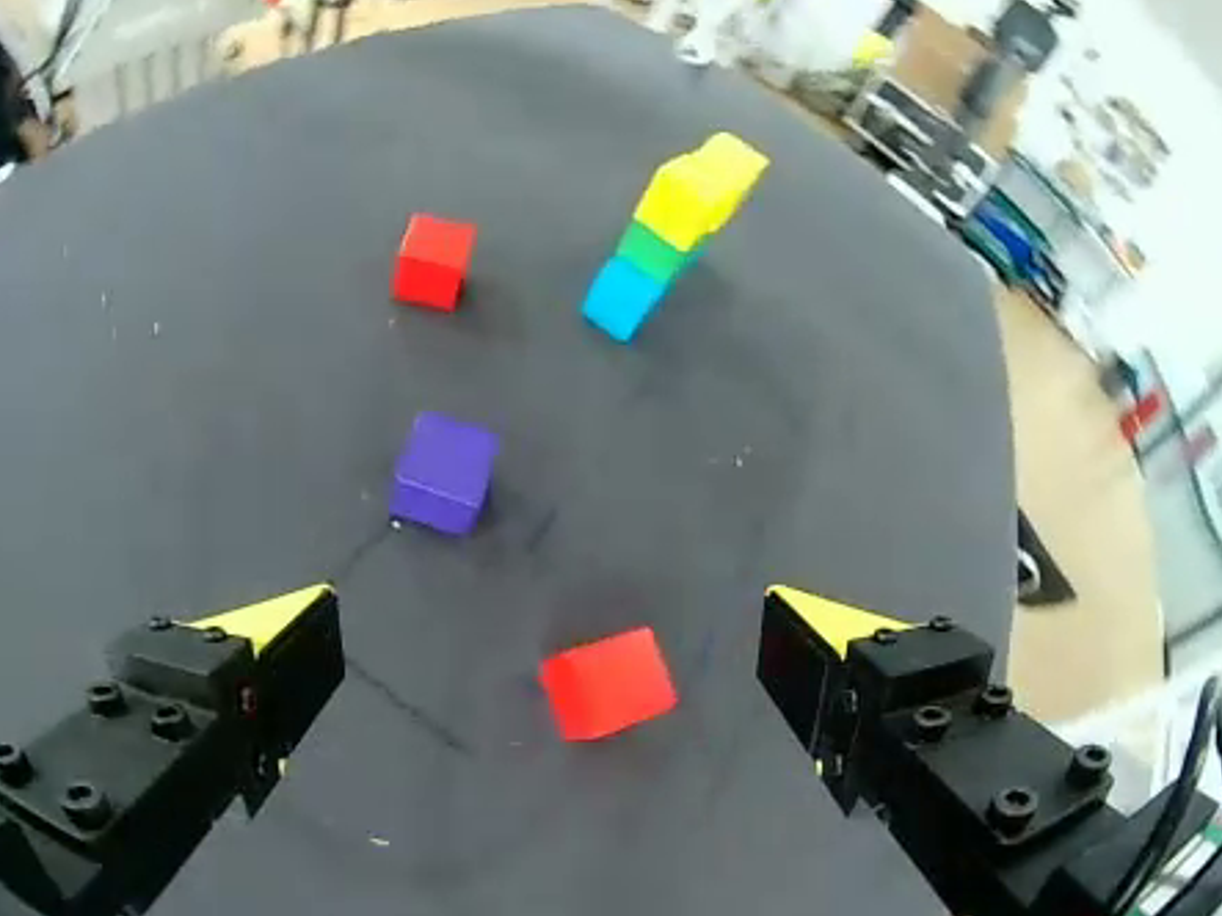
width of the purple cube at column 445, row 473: 1.2 inches.
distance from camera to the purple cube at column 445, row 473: 7.5 inches.
